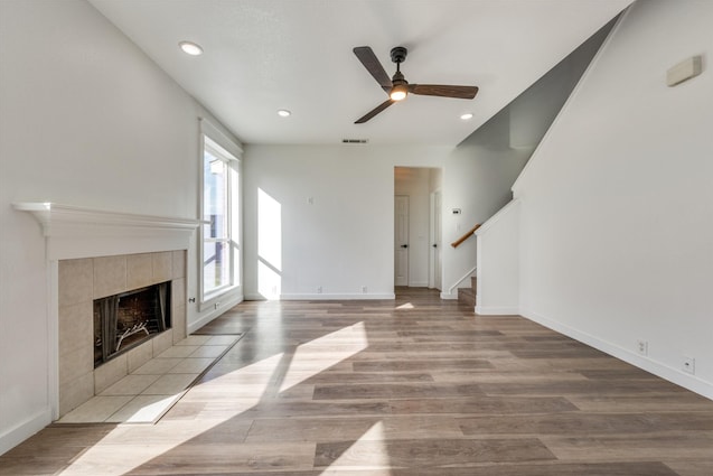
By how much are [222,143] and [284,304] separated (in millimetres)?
2637

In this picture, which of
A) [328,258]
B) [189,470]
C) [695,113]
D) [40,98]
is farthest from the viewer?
[328,258]

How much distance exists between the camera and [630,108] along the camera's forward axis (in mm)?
2442

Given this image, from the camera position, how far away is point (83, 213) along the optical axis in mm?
1734

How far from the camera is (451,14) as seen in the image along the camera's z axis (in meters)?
2.00

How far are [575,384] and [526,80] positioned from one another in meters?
2.80

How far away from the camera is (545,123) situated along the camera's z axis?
4.49 meters

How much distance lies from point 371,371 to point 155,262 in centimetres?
221

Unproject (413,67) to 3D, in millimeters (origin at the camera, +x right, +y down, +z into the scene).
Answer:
(535, -1596, 2645)

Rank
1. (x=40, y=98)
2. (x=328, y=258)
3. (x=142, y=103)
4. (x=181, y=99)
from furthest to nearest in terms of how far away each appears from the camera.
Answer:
1. (x=328, y=258)
2. (x=181, y=99)
3. (x=142, y=103)
4. (x=40, y=98)

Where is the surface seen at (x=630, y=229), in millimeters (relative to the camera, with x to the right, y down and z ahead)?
(2382, -78, 2454)

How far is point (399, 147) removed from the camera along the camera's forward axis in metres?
5.06

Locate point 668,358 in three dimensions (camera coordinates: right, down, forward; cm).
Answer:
(240, 93, 217)

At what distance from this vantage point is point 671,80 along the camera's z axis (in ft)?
6.90

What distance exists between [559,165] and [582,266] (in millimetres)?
1187

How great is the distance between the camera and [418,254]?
6468 mm

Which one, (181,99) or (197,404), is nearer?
(197,404)

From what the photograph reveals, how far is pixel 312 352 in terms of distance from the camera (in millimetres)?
2757

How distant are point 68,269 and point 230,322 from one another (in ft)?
7.01

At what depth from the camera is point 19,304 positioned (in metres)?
1.51

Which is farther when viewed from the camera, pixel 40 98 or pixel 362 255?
pixel 362 255

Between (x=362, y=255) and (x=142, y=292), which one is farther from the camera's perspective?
(x=362, y=255)

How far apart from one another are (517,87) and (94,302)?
14.0 ft
